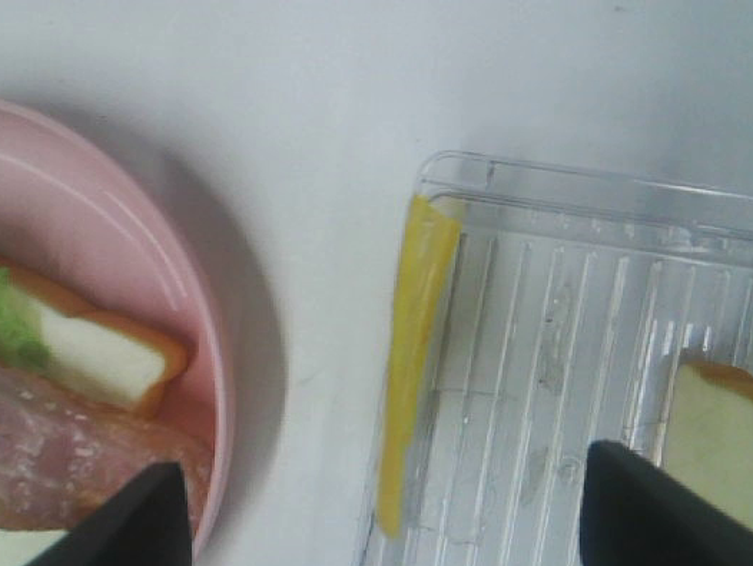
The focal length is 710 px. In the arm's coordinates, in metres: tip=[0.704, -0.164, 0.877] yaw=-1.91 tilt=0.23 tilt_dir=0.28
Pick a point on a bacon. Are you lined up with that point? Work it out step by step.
Bacon: at (16, 452)
Going straight down, the gripper lands at: (404, 378)
Gap right in the picture ≈ -0.124 m
Gap up in the picture ≈ -0.032 m
Picture right, in the arm's axes = (cos(yaw), sin(yaw)) = (cos(-1.91), sin(-1.91)) = (-0.333, -0.943)
Picture up, in the arm's axes = (-sin(yaw), cos(yaw)) = (0.943, -0.333)
Move = gap right · picture right + gap up · picture up = -0.124 · (-0.333, -0.943) + (-0.032) · (0.943, -0.333) = (0.011, 0.128) m
Goal = tip + move = (0.704, -0.164) + (0.011, 0.128) = (0.715, -0.036) m
Length of the move = √(0.011² + 0.128²) = 0.128 m
Lined up (within 0.02 m)? 0.128 ≥ 0.02, so no
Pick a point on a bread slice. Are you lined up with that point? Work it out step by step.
Bread slice: at (747, 444)
Going straight down, the gripper lands at: (404, 378)
Gap right in the picture ≈ 0.095 m
Gap up in the picture ≈ -0.017 m
Picture right, in the arm's axes = (cos(yaw), sin(yaw)) = (cos(-1.91), sin(-1.91)) = (-0.333, -0.943)
Picture up, in the arm's axes = (-sin(yaw), cos(yaw)) = (0.943, -0.333)
Move = gap right · picture right + gap up · picture up = 0.095 · (-0.333, -0.943) + (-0.017) · (0.943, -0.333) = (-0.048, -0.084) m
Goal = tip + move = (0.704, -0.164) + (-0.048, -0.084) = (0.656, -0.248) m
Length of the move = √((-0.048)² + (-0.084)²) = 0.097 m
Lined up (within 0.02 m)? 0.097 ≥ 0.02, so no
